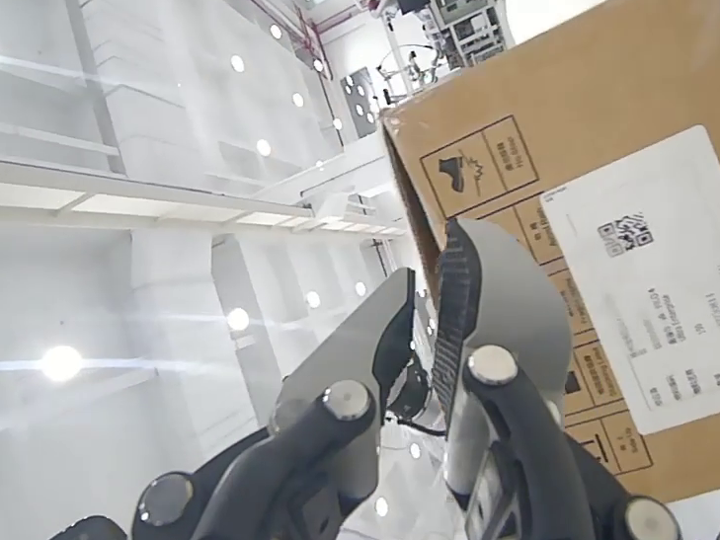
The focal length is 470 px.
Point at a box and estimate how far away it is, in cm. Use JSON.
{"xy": [631, 141], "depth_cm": 20.4}
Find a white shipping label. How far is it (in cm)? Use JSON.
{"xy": [648, 232], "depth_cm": 20.9}
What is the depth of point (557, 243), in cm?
21.9
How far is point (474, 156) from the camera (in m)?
0.220
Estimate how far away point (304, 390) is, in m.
0.090
